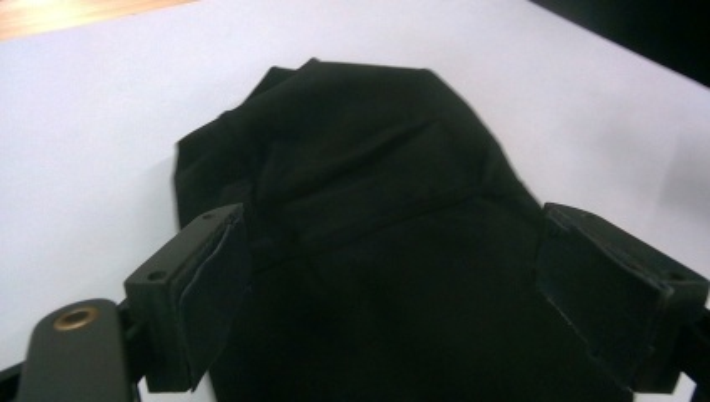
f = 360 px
The cloth at pixel <377, 183> lies at roughly 8.2 in from the camera.
From the viewpoint of this photo, the spot at pixel <161, 340> is 2.5 in away.
The spot at pixel <396, 282> has a depth from the camera of 6.9 in.
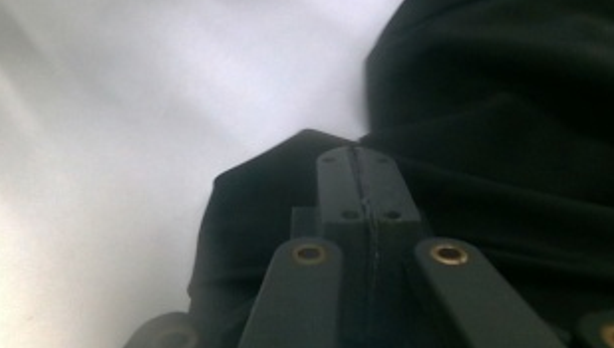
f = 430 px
The black fabric at pixel <261, 207> lies at roughly 4.7 in from the camera.
From the viewpoint of this photo, the spot at pixel <362, 189> is 3.5 in away.
The spot at pixel <338, 66> has a depth from the camera of 6.5 in.
